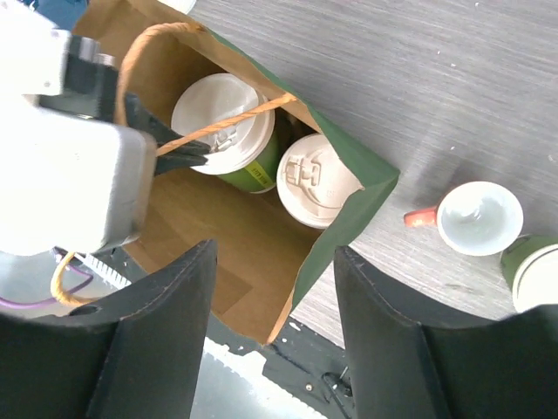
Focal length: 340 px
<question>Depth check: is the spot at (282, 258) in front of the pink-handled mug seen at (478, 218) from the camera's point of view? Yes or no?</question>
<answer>yes</answer>
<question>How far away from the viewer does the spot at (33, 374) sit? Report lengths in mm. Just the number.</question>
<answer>45</answer>
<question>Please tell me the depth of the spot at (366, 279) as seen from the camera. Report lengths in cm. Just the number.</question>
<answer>9.9</answer>
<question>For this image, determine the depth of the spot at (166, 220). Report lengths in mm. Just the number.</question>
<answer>280</answer>
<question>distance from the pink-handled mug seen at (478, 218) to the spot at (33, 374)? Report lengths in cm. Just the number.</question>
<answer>40.1</answer>
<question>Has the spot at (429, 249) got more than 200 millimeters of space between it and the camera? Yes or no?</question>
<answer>yes</answer>
